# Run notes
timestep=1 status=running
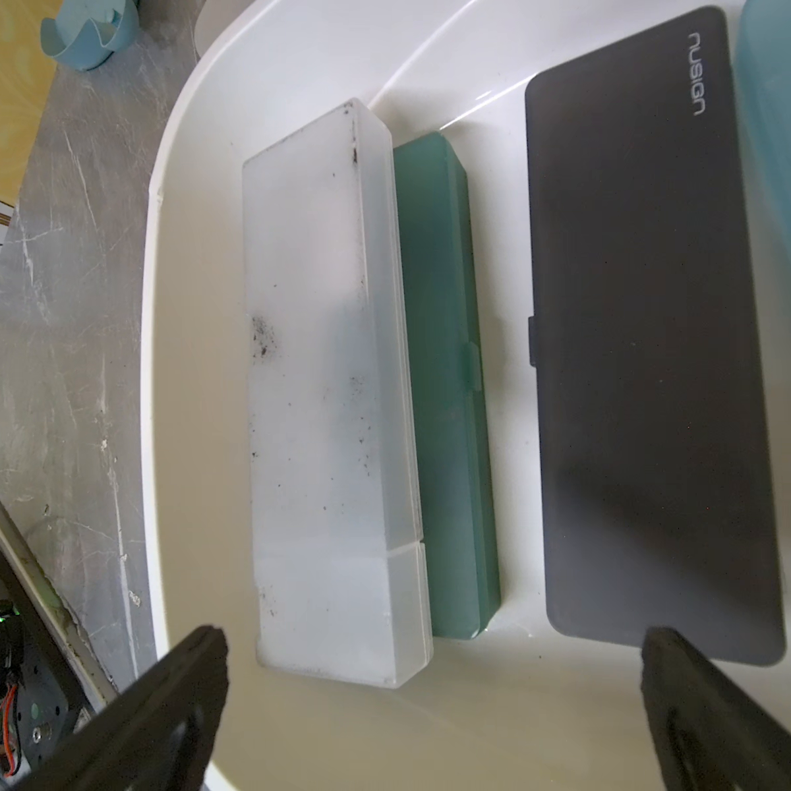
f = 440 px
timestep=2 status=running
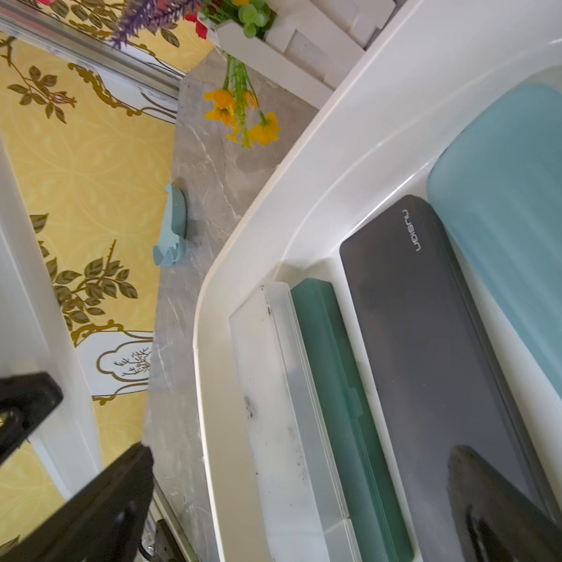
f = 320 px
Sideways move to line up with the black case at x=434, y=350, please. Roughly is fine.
The arm's lateral step to align the jaws with the black case at x=434, y=350 is 8 centimeters right.

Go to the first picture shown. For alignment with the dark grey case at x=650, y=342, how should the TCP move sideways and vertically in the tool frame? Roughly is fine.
To aim the arm at the dark grey case at x=650, y=342, jog it 7 centimeters right and 4 centimeters up.

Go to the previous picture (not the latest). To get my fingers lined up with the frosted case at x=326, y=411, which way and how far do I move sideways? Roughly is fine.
The sideways correction needed to align the end effector with the frosted case at x=326, y=411 is 4 centimeters left.

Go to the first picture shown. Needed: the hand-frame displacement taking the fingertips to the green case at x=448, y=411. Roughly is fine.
In the tool frame, the green case at x=448, y=411 is offset from the fingertips by 1 centimeter right, 0 centimeters up and 10 centimeters forward.

